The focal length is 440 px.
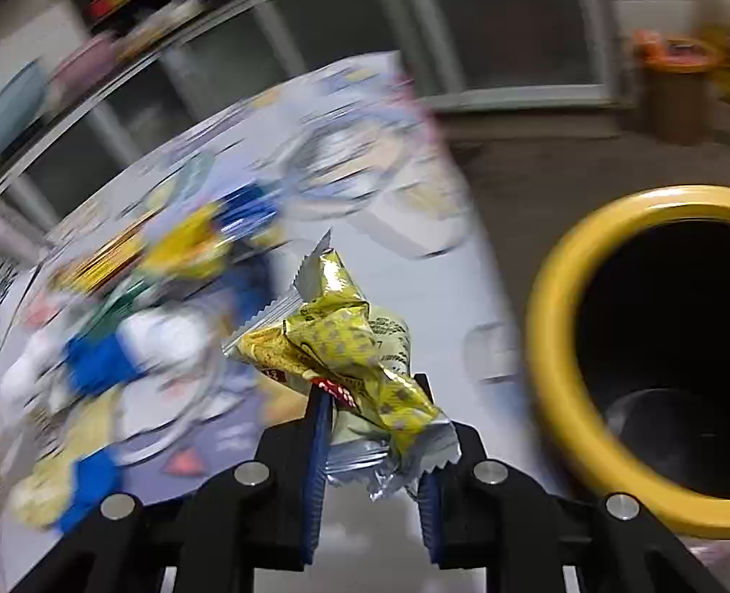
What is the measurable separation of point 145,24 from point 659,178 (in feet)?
7.36

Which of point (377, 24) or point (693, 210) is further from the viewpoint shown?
point (377, 24)

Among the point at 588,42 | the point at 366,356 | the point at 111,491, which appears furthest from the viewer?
the point at 588,42

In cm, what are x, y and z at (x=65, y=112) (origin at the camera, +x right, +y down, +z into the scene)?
(-122.0, -72.6, 136.9)

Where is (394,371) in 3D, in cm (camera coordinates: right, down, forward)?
(0.7, 1.9, 10.8)

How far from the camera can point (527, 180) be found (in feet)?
3.76

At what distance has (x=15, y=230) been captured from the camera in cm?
23.0

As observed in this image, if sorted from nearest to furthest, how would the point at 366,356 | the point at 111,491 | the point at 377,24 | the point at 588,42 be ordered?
the point at 366,356, the point at 111,491, the point at 588,42, the point at 377,24

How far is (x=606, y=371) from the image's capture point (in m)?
0.39

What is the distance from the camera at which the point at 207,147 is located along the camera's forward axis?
62.7 centimetres

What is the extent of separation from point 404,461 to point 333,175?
0.35m

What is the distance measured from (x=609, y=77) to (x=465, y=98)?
45.7 cm

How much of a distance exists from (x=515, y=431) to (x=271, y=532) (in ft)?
0.59

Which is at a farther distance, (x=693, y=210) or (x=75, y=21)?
(x=75, y=21)

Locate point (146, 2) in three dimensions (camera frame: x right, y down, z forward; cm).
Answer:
(-124.0, -163.5, 185.4)

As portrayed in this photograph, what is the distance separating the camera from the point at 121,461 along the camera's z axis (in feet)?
0.88

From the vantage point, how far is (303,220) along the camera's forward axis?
0.38 meters

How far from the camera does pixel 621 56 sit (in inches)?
35.56

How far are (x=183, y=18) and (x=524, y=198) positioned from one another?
5.717 feet

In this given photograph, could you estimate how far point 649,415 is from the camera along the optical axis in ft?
1.29

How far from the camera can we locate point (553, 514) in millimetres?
65

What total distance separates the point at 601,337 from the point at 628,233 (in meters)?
0.10
